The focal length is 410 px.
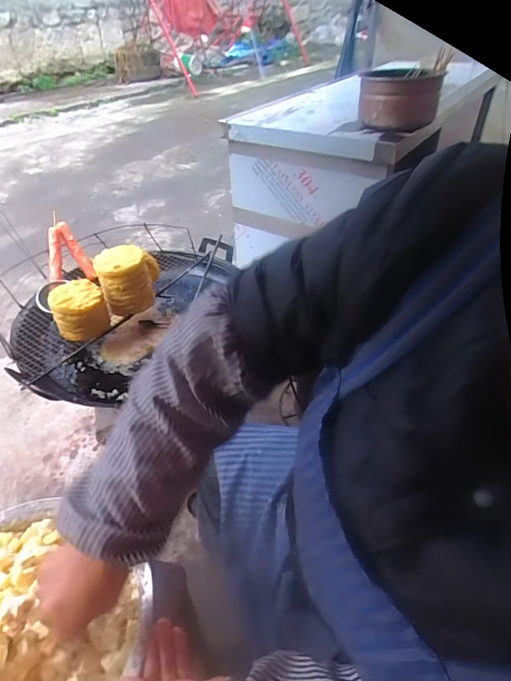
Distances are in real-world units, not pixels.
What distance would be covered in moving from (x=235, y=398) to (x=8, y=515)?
14.66 inches

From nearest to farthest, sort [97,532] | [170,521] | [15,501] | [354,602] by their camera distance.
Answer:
[354,602] → [97,532] → [170,521] → [15,501]

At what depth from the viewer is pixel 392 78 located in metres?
1.27

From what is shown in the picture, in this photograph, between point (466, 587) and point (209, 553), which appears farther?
point (209, 553)

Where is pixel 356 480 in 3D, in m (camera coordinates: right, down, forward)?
(0.060, 0.084, 0.243)

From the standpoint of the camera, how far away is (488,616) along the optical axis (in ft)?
0.61

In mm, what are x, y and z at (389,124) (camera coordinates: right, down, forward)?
(400, -646, 1218)

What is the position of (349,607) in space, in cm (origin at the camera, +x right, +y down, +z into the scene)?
(6.4, 18.2, 27.8)

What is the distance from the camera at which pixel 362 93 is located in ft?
4.11

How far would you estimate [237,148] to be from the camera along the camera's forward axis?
1.50 m

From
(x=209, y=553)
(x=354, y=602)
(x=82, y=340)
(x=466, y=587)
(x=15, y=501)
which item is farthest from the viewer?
(x=15, y=501)

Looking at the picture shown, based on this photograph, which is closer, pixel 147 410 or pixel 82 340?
pixel 147 410

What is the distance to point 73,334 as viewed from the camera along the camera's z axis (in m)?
0.88

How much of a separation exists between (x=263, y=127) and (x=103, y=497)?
136.8 cm

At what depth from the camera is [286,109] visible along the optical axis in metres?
1.58

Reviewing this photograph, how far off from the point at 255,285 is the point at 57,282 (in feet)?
2.66

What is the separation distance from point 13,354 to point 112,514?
612 millimetres

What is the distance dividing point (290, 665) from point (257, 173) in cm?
145.9

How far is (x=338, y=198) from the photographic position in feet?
4.47

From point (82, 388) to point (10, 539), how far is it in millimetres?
370

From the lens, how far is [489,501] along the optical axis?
0.22 meters

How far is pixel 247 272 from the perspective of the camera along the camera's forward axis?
362 millimetres

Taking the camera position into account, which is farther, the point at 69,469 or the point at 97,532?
the point at 69,469
